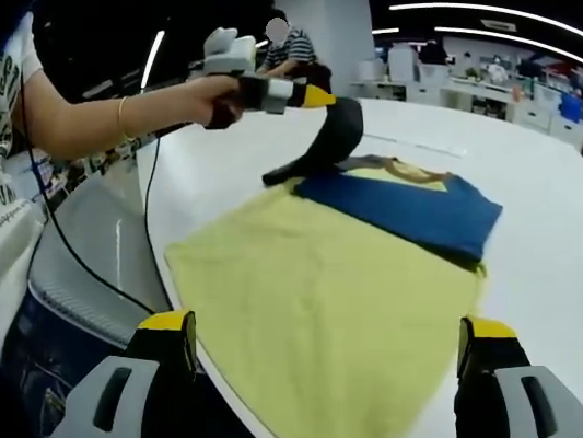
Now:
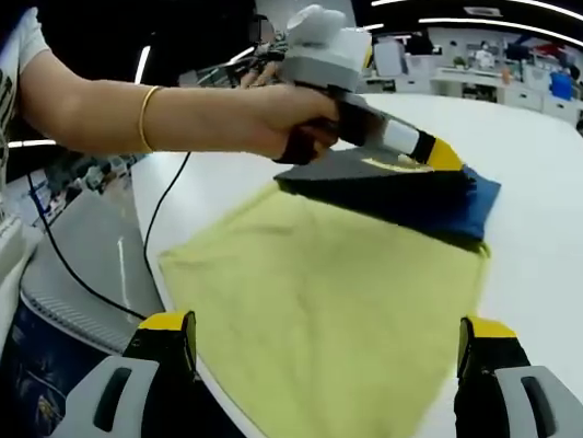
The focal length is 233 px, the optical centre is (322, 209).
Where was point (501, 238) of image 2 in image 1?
[499, 261]
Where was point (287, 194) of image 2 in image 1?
[296, 198]
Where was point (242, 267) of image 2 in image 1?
[248, 266]
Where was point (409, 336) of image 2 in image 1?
[404, 344]
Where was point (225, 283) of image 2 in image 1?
[231, 279]
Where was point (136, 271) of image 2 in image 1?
[139, 259]
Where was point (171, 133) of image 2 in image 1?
moved
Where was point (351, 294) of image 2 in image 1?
[353, 300]
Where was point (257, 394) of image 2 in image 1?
[259, 389]
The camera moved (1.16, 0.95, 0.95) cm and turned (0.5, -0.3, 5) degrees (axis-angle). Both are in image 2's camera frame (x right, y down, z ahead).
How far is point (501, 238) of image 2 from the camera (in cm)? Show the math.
Same point in image 1: (499, 261)
Lens distortion: too large to triangulate
Depth ~ 19.9 cm
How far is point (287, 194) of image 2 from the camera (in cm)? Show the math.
Same point in image 1: (296, 198)
Lens distortion: small
With the camera's turn undone = (296, 198) rotated by (-0.5, 0.3, -5) degrees = (296, 202)
Disparity in x = 296 - 287 = 9 px, too small to triangulate
Depth ~ 36.3 cm
